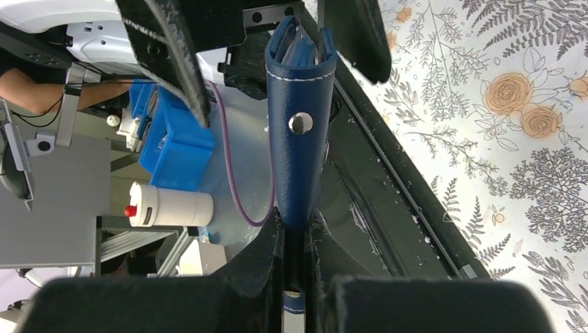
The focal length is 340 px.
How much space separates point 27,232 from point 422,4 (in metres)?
2.332

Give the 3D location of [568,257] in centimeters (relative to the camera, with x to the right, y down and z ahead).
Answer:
(21.7, 7.2, 25.9)

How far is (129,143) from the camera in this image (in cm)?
136.5

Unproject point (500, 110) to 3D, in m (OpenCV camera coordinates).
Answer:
(0.196, -0.053, 0.315)

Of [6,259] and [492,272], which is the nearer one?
[492,272]

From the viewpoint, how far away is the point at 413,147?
38.3 cm

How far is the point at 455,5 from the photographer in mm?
368

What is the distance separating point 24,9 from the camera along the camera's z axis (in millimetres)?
340

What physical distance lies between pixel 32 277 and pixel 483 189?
10.926 ft

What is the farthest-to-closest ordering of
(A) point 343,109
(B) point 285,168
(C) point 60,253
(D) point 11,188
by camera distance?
1. (C) point 60,253
2. (D) point 11,188
3. (A) point 343,109
4. (B) point 285,168

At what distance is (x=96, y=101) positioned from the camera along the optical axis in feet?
2.671

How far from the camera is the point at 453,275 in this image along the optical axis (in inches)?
12.92

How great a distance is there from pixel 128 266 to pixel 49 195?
75.4 cm

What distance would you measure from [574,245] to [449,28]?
0.246 metres

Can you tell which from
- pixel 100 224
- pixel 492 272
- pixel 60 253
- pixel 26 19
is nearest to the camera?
pixel 492 272

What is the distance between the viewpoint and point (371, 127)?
439 mm

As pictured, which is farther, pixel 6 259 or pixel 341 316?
pixel 6 259

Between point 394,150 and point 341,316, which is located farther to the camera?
point 394,150

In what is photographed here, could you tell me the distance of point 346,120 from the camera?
1.554 ft

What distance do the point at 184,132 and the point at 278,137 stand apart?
2.299 feet

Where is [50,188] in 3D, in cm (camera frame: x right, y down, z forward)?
(-156.4, 14.0, 216.1)

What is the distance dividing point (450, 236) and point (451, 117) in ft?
0.408

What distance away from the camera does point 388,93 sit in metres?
0.423
